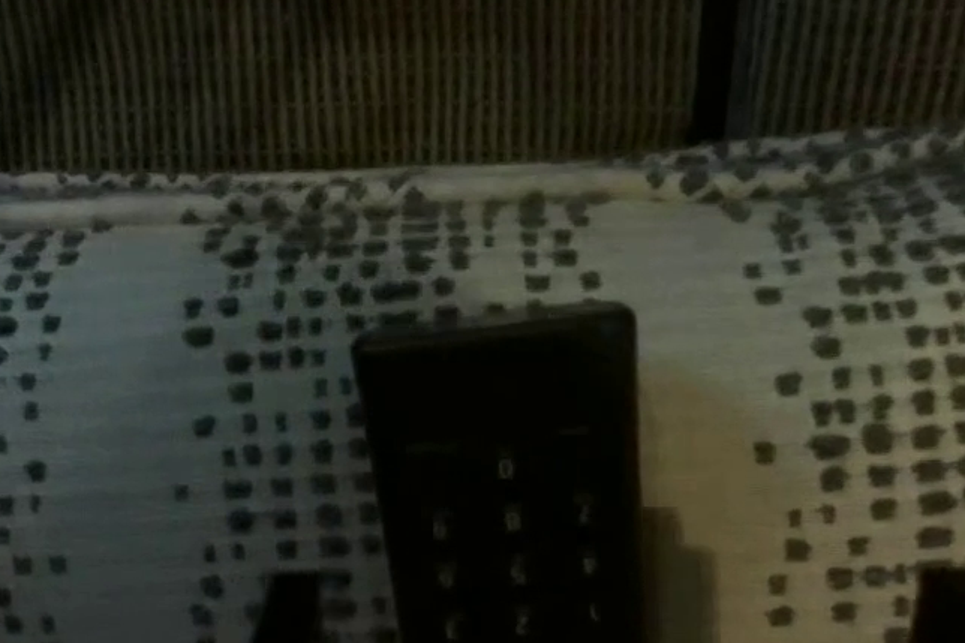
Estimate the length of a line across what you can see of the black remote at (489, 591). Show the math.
Actual size ~ 4.3 cm
Endpoints: (398, 603), (640, 572)
Apparent size = sqrt((640 - 398)**2 + (603 - 572)**2) = 244 px
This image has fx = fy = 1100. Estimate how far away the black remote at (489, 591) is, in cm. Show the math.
Depth = focal length * actual size / apparent size = 1100 * 4.3 / 244 = 19.4 cm
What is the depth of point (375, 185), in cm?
25.6
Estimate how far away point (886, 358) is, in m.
0.209
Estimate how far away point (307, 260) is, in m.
0.238
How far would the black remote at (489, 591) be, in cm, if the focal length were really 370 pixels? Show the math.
Depth = focal length * actual size / apparent size = 370 * 4.3 / 244 = 6.5 cm
